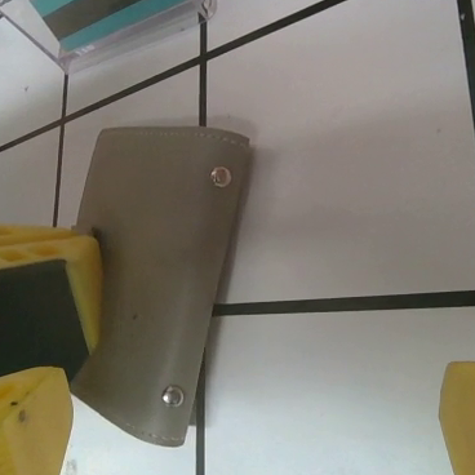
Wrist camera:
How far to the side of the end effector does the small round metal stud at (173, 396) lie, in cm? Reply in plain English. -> The lateral offset of the small round metal stud at (173, 396) from the gripper fingertips is 2.5 cm to the left.
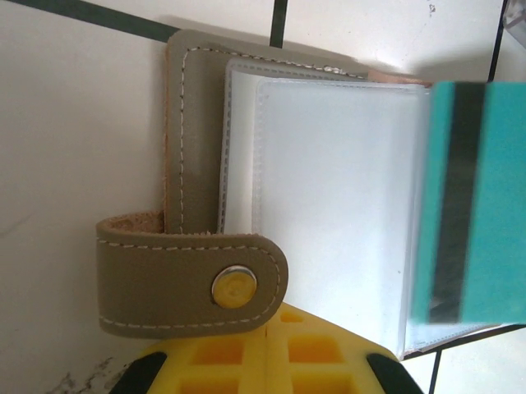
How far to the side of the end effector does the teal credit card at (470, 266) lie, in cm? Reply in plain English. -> The lateral offset of the teal credit card at (470, 266) from the gripper fingertips is 7.3 cm to the right.
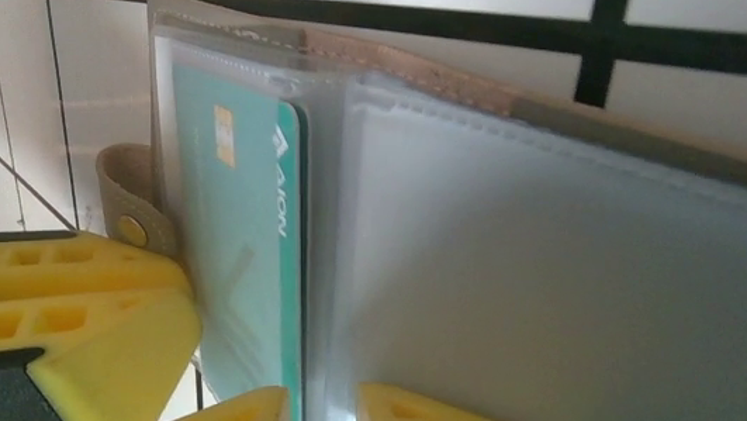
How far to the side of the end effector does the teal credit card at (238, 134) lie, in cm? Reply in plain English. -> The lateral offset of the teal credit card at (238, 134) from the gripper fingertips is 1.6 cm to the left.
